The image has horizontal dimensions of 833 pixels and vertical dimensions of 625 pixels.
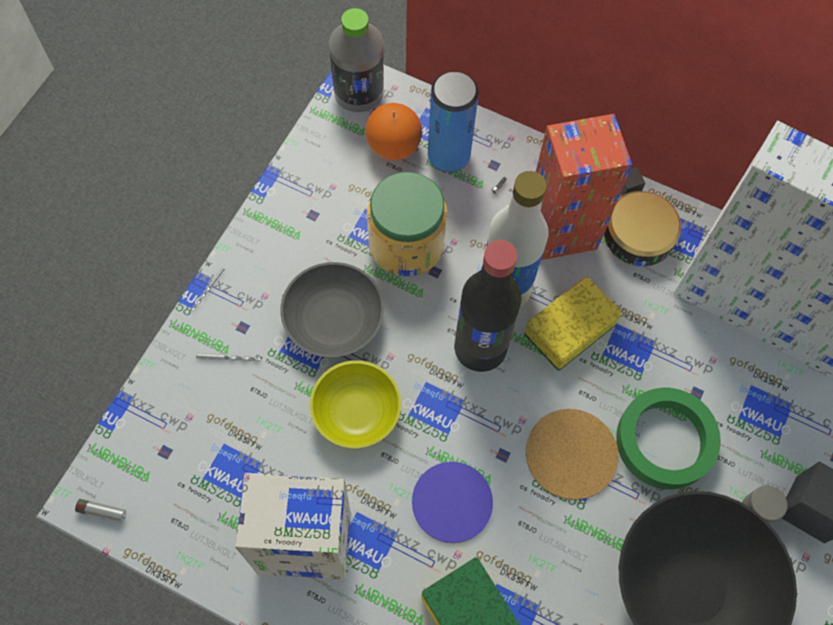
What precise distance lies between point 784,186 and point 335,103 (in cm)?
57.4

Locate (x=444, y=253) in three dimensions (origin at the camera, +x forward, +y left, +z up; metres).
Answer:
(1.165, -0.033, 0.069)

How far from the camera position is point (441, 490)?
3.446 feet

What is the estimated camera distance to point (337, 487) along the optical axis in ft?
2.946

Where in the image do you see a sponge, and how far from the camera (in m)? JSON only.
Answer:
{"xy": [572, 323], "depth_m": 1.094}

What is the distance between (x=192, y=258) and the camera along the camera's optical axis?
2.087 metres

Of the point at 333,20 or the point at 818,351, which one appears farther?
the point at 333,20

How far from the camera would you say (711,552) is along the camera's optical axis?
1.029 metres

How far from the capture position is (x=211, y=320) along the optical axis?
112.6 cm

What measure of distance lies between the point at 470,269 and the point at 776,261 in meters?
0.338

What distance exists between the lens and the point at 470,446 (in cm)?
107.4

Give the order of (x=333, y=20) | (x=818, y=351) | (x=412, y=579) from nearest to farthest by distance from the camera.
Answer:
(x=412, y=579) → (x=818, y=351) → (x=333, y=20)

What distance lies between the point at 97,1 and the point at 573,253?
1.645m

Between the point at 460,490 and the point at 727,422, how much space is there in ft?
0.997

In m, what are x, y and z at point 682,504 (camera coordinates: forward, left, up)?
(1.012, -0.270, -0.195)

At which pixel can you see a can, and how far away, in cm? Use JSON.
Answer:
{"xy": [643, 229], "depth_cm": 114.3}

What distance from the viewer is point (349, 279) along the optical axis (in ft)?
3.716

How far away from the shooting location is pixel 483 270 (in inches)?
36.50

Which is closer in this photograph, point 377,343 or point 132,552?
point 132,552
